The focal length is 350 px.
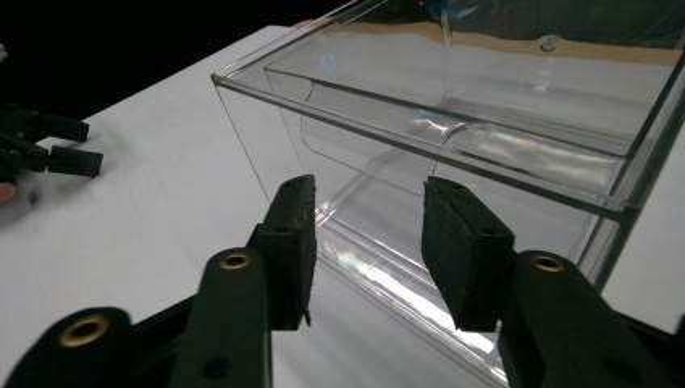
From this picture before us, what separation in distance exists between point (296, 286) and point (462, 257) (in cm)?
3.7

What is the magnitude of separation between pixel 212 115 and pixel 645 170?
385mm

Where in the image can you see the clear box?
[485,122]

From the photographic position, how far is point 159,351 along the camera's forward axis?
0.065 meters

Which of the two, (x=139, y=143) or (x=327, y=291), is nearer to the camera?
(x=327, y=291)

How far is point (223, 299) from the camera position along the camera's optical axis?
2.44 inches

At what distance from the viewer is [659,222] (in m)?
0.186

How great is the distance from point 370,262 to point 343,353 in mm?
53

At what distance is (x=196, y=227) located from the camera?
0.843ft

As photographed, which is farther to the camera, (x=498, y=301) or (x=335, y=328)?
(x=335, y=328)

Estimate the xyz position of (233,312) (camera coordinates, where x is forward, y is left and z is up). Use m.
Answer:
(0.059, 0.018, -0.020)

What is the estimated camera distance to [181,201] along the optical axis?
283 mm

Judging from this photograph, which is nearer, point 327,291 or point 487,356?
point 487,356

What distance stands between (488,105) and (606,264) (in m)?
0.270

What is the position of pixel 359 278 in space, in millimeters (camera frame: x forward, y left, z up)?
(197, -10, -48)

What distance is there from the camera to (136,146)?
372 millimetres

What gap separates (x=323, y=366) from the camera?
6.57 inches

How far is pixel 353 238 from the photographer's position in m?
0.217
